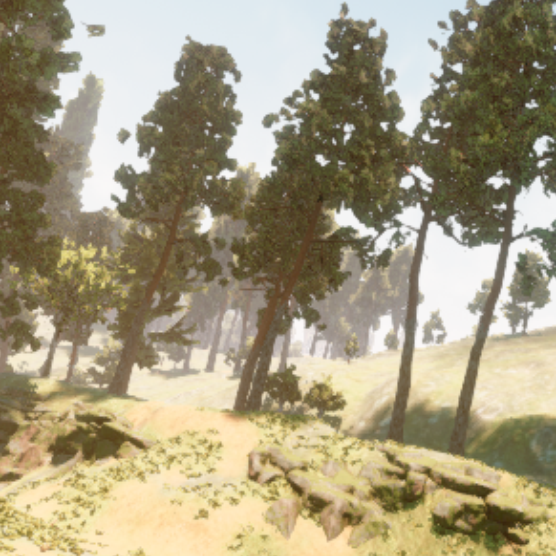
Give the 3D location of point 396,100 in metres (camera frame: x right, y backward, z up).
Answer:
(8.89, -43.94, 13.00)

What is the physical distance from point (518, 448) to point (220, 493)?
2131 centimetres

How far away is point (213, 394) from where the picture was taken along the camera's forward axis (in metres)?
72.2

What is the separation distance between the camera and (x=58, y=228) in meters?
82.1

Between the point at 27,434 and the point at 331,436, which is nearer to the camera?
the point at 331,436

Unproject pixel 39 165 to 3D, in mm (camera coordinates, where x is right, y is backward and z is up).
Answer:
(-16847, -47106, 8155)

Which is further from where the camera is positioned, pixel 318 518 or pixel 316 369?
pixel 316 369

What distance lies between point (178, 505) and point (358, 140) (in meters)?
25.5

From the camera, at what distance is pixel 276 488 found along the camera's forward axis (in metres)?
32.3

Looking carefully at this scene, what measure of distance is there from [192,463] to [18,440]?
15638mm

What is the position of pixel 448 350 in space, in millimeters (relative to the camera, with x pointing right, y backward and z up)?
(21222, -73052, -8987)

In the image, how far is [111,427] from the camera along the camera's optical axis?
36334 millimetres

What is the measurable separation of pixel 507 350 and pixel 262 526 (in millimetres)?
40812

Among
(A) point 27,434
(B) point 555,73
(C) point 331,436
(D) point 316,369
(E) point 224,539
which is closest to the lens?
(E) point 224,539

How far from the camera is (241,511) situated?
30.9 m

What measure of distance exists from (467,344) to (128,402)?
4514cm

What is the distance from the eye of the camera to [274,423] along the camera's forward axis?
1451 inches

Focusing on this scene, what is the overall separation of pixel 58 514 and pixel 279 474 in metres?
10.8

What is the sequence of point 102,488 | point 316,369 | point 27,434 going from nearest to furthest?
point 102,488 < point 27,434 < point 316,369

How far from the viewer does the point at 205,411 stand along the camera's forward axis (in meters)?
38.5

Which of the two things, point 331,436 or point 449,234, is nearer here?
point 331,436

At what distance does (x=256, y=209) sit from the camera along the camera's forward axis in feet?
160

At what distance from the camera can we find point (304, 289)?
165 ft
